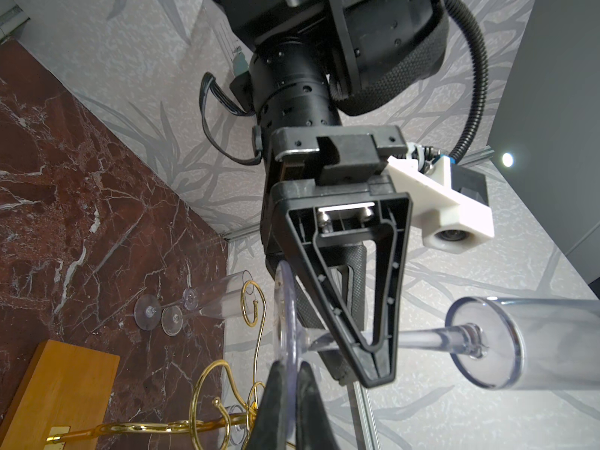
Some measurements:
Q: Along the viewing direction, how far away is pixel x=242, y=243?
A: 99.3 centimetres.
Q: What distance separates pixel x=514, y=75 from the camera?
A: 66.2 centimetres.
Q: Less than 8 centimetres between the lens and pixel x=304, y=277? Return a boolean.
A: False
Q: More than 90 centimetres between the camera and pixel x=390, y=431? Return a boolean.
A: False
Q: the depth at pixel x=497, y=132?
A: 78.1 centimetres.
